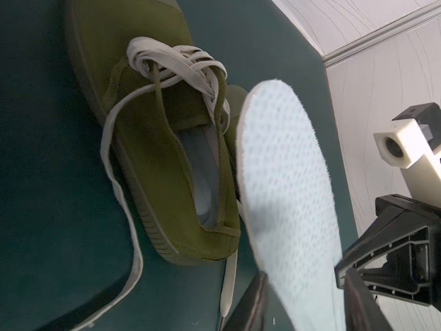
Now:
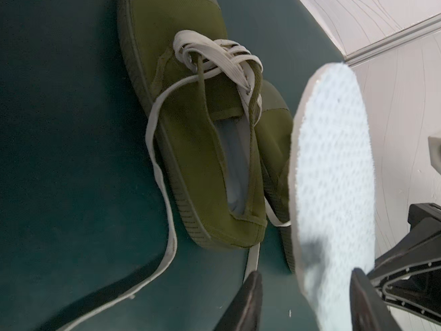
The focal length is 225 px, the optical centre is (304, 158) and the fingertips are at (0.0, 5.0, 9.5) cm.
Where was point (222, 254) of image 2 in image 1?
[196, 269]
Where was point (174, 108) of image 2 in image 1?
[132, 120]
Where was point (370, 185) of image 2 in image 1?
[325, 182]
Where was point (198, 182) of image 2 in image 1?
[162, 196]
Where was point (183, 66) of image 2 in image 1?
[140, 75]
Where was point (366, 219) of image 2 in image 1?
[327, 212]
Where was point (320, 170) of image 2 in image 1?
[268, 169]
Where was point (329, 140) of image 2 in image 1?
[274, 143]
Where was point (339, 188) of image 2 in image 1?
[292, 185]
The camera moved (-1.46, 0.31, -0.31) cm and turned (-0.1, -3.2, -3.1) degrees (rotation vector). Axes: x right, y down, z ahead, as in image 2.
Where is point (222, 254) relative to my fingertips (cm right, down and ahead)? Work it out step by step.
Match in image 1: (196, 269)
Lens distortion: small
Without the rotation = (196, 269) rotated by (0.1, 3.2, 3.1) degrees = (206, 260)
Disparity in x = 206 - 222 = -16 px
Pixels from centre = 206 - 304 = -98 px
Depth = (focal length * move right - pixels from centre * move ahead) / disparity = (225 * (-1.46) - (-98) * (-0.31)) / (-16) = (-328.5 - 30.38) / (-16) = -358.88 / (-16) = 22.4 cm
Right of the camera ~ -8.2 cm
Down from the camera ~ 8.9 cm
Offset = (right, down, depth) - fingertips = (-8.2, 8.9, 22.4) - (0.0, 5.0, 9.5) = (-8.2, 3.9, 12.9) cm
Would closing now pinch that exact spot? no
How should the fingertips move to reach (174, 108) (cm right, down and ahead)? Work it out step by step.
Match in image 1: (132, 120)
Lens distortion: small
Without the rotation = (132, 120) rotated by (0.1, 3.2, 3.1) degrees = (153, 113)
Disparity in x = 153 - 174 = -21 px
Pixels from centre = 153 - 304 = -151 px
Depth = (focal length * move right - pixels from centre * move ahead) / disparity = (225 * (-1.46) - (-151) * (-0.31)) / (-21) = (-328.5 - 46.81) / (-21) = -375.31 / (-21) = 17.9 cm
Right of the camera ~ -10.4 cm
Down from the camera ~ -3.7 cm
Offset = (right, down, depth) - fingertips = (-10.4, -3.7, 17.9) - (0.0, 5.0, 9.5) = (-10.4, -8.7, 8.4) cm
Would closing now pinch that exact spot? no
